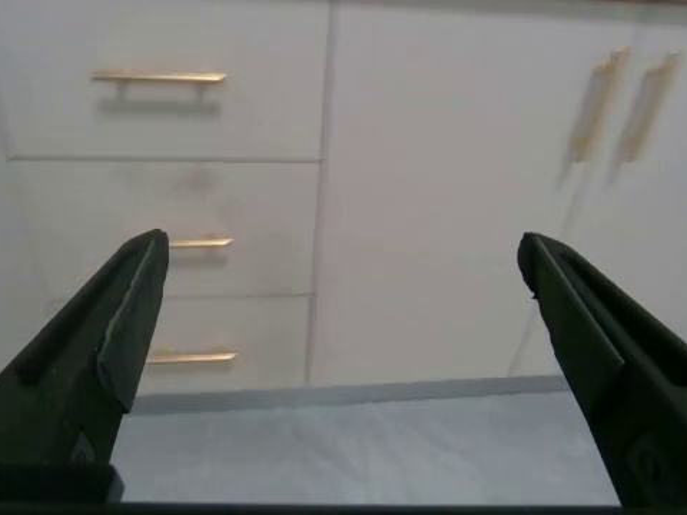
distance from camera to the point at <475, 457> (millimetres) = 909
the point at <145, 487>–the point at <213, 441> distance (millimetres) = 136
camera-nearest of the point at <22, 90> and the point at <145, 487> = point at <22, 90>
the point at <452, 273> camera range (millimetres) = 793
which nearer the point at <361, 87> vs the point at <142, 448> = point at <361, 87>
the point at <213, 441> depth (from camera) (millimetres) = 859
